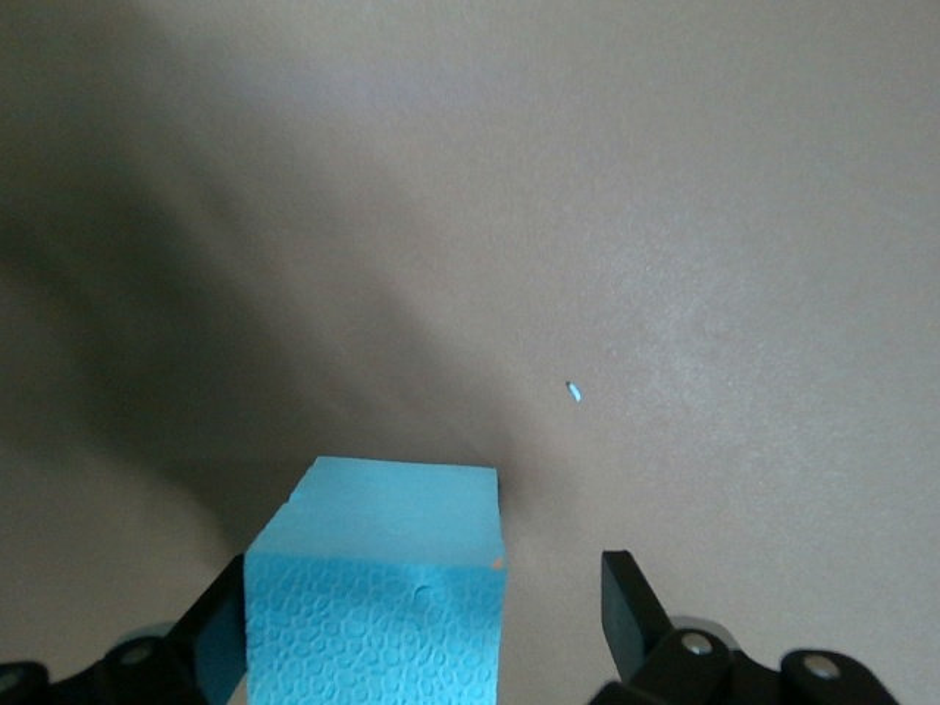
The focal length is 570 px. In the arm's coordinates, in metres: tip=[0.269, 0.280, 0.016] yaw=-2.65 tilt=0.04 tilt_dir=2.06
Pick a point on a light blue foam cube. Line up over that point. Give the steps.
Light blue foam cube: at (381, 601)
Where the gripper would land: (435, 561)
Offset right in the picture ≈ -0.009 m
Offset up in the picture ≈ 0.014 m (measured parallel to the ground, though from here the point appears below the landing spot)
Picture right, in the arm's axes = (cos(yaw), sin(yaw)) = (cos(-2.65), sin(-2.65)) = (-0.882, -0.472)
Picture up, in the arm's axes = (-sin(yaw), cos(yaw)) = (0.472, -0.882)
Move = offset right × picture right + offset up × picture up = -0.009 × (-0.882, -0.472) + 0.014 × (0.472, -0.882) = (0.015, -0.008) m
Target = tip + move = (0.269, 0.280) + (0.015, -0.008) = (0.284, 0.272) m
Length of the move = √(0.015² + (-0.008)²) = 0.017 m
Lined up before the move (within 0.02 m)? 0.017 < 0.02, so yes
